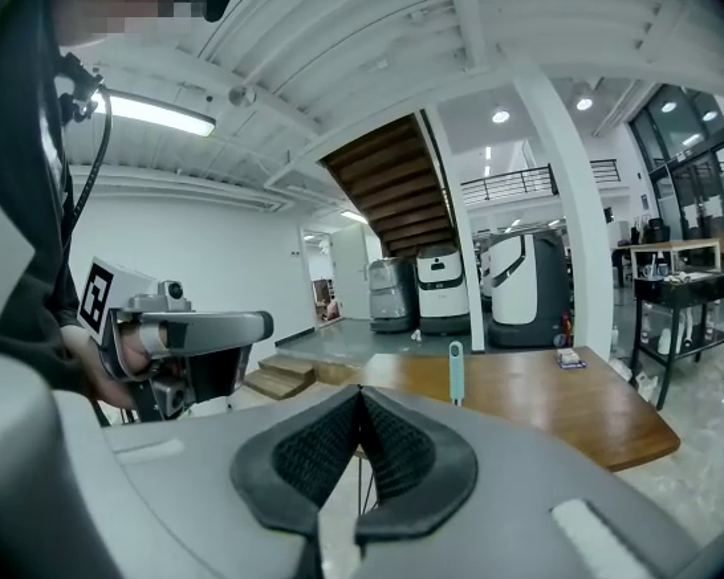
Input: Please determine how far apart point (499, 329) and point (373, 102) are. In cm, please. Round it. Answer in a sentence.
Output: The direct distance between point (499, 329) and point (373, 102) works out to 243cm.
Input: Camera distance of point (439, 272) in cm? Round it. Answer in a sentence.
Output: In this image, the depth of point (439, 272) is roughly 222cm.
Input: Quick check: how far is point (299, 241) from point (439, 272) in cm? Round it. Answer in a sentence.
Output: Measured point to point, point (299, 241) and point (439, 272) are 263cm apart.
